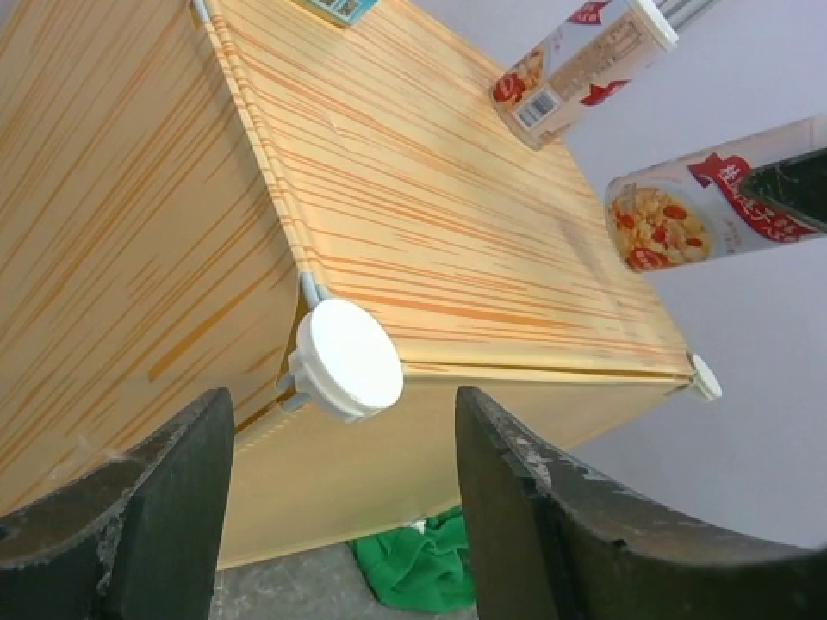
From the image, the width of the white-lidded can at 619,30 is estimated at 6 cm.
